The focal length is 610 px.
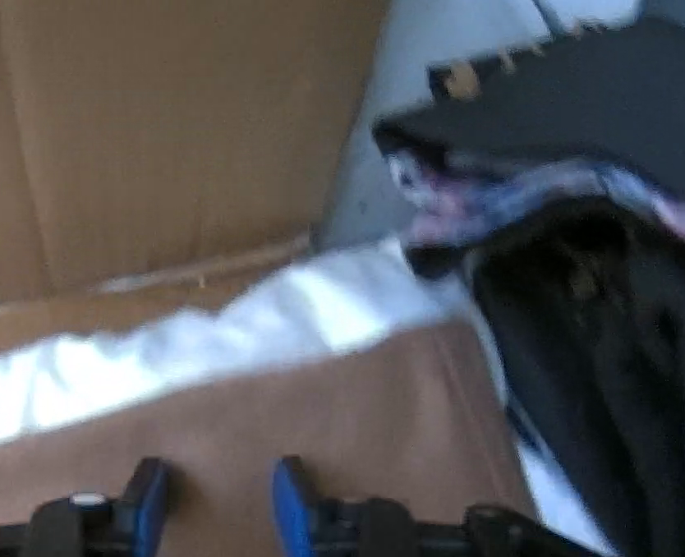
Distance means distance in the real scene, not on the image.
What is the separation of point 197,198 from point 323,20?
78mm

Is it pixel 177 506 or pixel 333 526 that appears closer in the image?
pixel 333 526

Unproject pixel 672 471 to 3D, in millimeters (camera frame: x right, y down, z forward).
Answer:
(92, 49, 143)

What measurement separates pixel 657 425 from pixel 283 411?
0.10m

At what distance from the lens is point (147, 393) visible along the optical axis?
16.3 centimetres

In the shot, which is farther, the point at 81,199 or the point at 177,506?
the point at 81,199

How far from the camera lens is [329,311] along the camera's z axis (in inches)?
8.27

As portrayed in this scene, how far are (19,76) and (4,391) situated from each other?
90 millimetres

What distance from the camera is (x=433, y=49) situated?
0.718 feet

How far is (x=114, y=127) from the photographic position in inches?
6.72

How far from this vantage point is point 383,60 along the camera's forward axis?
0.21m

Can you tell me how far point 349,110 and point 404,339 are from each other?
8.2 cm

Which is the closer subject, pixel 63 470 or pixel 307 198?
pixel 63 470

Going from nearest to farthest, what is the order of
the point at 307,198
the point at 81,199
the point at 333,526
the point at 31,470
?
the point at 333,526 < the point at 31,470 < the point at 81,199 < the point at 307,198

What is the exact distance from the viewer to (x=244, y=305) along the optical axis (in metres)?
0.20

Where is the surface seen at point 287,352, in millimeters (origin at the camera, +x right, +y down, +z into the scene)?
(-17, 23, 189)

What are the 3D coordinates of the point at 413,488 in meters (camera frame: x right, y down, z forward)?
(0.021, 0.057, 0.162)

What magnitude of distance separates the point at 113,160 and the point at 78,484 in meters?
0.10

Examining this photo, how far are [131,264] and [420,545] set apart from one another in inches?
6.54

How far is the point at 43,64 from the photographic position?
5.58 inches

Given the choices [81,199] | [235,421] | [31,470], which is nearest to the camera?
[31,470]

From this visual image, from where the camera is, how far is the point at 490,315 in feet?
0.67

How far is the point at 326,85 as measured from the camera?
19.7cm
